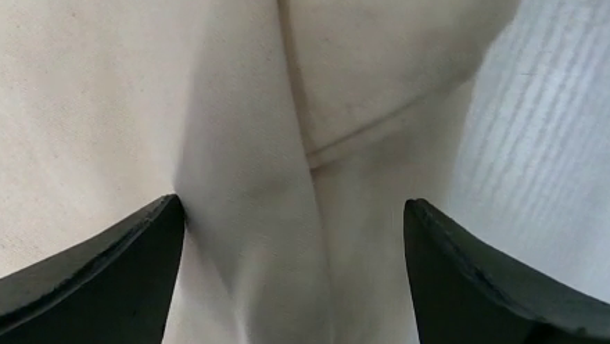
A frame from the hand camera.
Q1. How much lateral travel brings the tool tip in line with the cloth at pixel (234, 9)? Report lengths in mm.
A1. That's 15 mm left.

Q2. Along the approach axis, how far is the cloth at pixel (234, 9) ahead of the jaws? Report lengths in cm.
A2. Estimated 3.3 cm.

